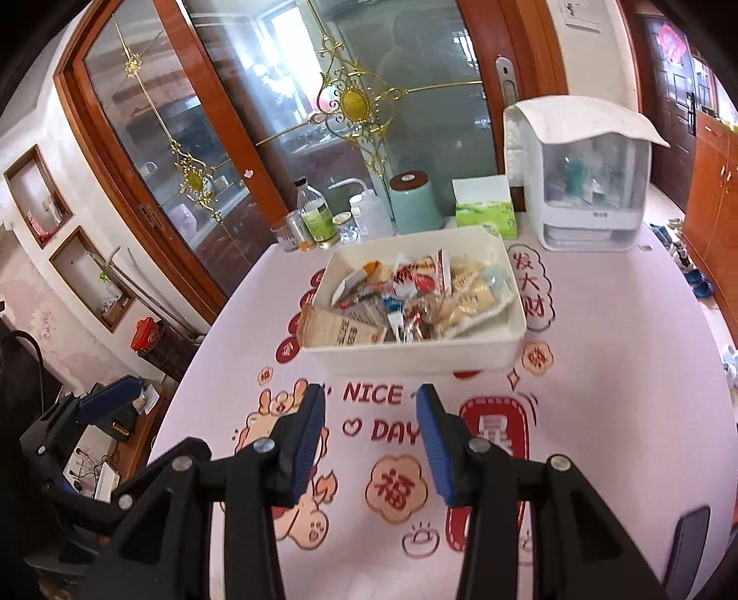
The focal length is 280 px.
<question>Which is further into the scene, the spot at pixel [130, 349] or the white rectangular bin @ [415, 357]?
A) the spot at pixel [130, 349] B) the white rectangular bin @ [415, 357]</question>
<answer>A)</answer>
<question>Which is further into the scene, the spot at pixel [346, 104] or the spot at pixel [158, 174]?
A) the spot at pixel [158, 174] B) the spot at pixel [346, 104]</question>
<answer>A)</answer>
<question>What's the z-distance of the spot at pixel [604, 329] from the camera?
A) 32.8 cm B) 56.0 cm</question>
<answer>A)</answer>
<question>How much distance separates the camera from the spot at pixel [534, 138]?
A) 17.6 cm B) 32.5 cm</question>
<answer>B)</answer>
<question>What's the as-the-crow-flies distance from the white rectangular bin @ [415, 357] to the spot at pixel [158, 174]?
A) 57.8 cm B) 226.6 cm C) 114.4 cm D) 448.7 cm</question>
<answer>C)</answer>
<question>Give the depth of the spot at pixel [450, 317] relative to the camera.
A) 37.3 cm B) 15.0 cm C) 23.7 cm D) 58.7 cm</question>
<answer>A)</answer>
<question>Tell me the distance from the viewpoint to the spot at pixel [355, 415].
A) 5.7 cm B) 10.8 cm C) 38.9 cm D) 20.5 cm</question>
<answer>C)</answer>
